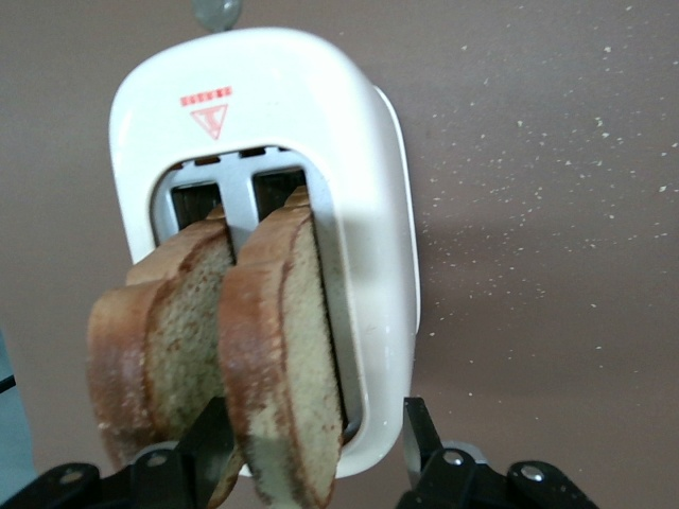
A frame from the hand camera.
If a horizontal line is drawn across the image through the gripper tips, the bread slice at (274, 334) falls above it.
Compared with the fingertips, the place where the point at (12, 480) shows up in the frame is lower.
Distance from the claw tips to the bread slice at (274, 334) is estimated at 64 mm.
